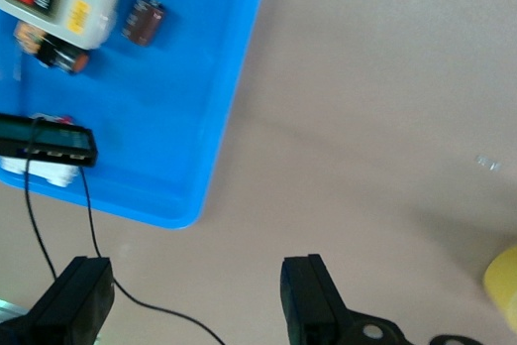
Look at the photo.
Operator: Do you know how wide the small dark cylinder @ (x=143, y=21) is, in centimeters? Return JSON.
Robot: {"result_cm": 2.9}
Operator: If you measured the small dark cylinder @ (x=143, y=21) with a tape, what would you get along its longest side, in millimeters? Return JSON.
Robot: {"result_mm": 45}
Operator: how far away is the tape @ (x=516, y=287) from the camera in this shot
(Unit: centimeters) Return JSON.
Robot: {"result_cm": 43.6}
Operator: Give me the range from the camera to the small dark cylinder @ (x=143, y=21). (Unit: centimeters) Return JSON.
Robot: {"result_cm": 37.1}
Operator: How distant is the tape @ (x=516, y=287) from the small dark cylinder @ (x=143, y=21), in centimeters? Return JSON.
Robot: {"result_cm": 50.6}
